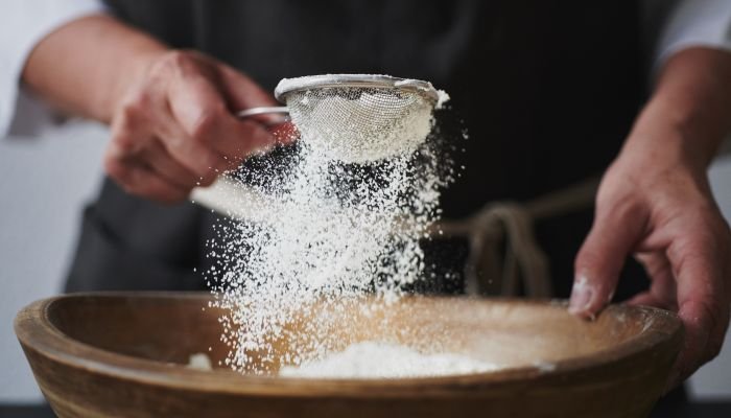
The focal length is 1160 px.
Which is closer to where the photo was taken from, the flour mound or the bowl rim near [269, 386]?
The bowl rim

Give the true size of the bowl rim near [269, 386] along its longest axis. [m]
0.30 meters

